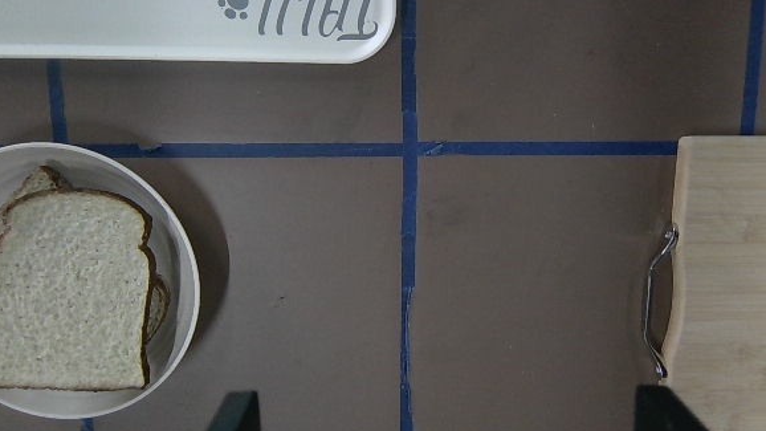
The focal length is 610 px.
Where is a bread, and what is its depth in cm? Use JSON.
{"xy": [69, 272], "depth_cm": 40.4}
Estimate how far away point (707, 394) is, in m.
0.45
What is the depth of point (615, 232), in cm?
44.2
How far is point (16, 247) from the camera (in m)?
0.40
